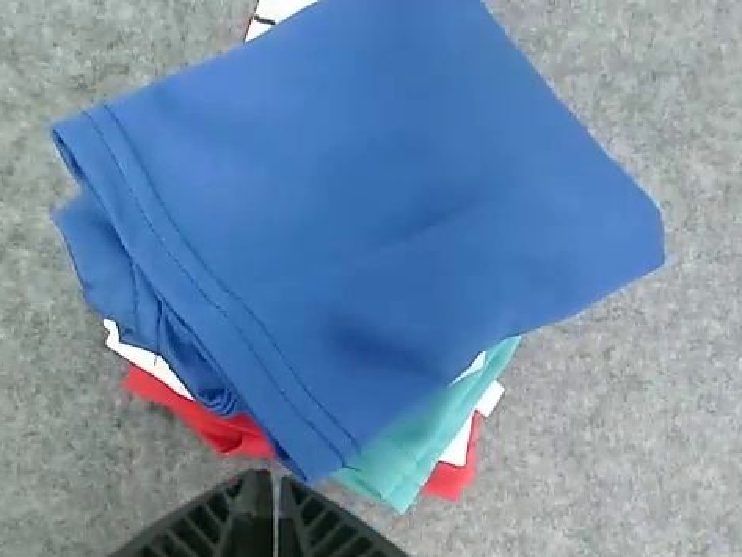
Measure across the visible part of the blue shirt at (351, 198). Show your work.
Real size ≈ 17.0 cm
Edges: (128, 341), (541, 78)
Size in pixels = √((541 - 128)² + (341 - 78)²) = 490 px
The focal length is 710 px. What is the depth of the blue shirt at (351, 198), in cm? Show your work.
Depth = focal length · real size / size in pixels = 710 · 17.0 / 490 = 24.6 cm
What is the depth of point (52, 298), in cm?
27.8
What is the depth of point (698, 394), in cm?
36.2
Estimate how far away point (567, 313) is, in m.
0.231
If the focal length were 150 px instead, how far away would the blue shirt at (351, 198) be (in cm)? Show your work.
Depth = focal length · real size / size in pixels = 150 · 17.0 / 490 = 5.2 cm
